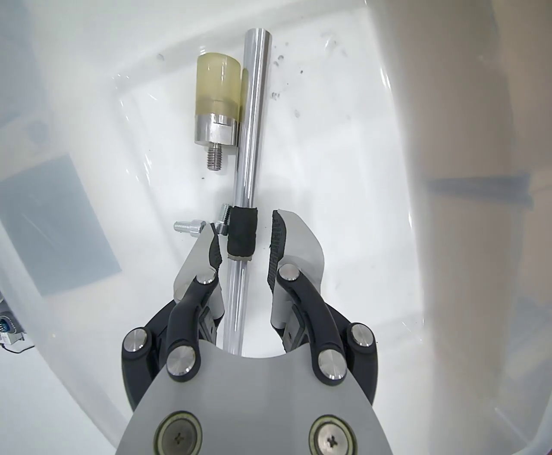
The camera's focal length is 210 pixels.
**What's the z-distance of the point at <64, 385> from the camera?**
199 mm

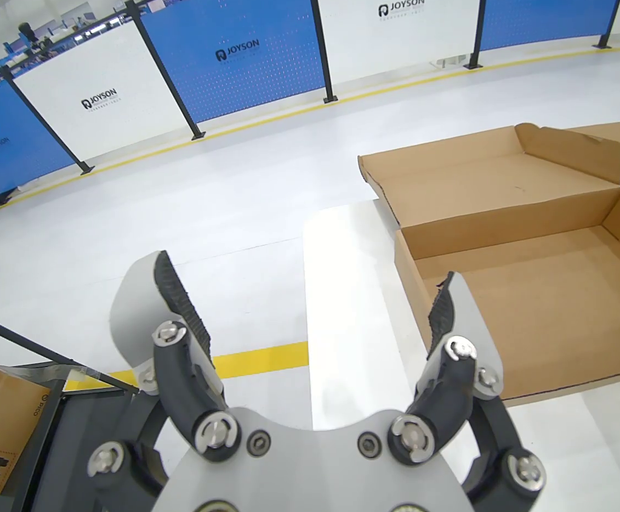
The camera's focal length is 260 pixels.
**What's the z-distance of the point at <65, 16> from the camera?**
2386 mm

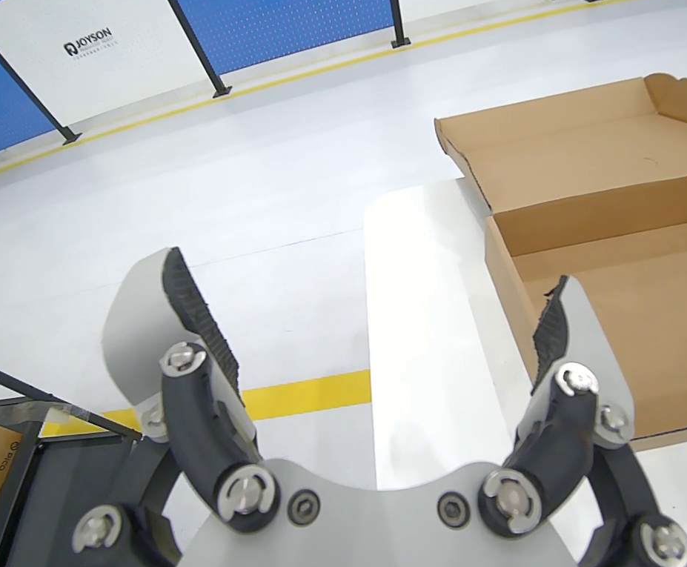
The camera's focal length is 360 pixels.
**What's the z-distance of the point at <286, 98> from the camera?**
2496 mm

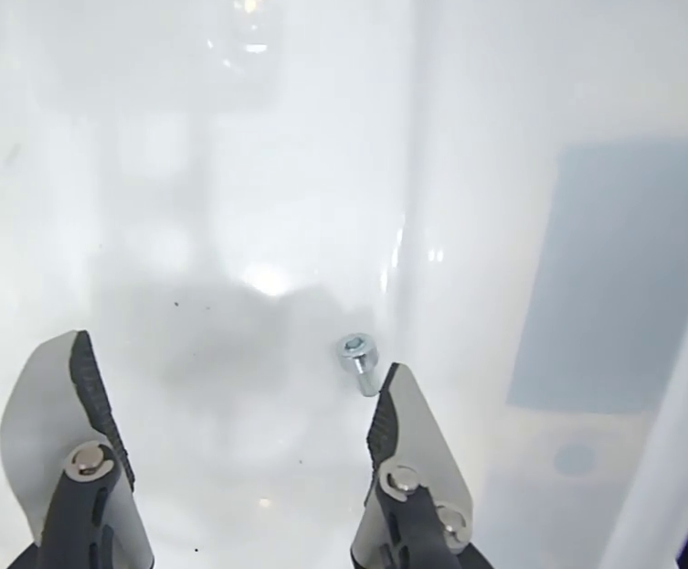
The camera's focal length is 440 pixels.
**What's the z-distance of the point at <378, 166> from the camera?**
140 mm

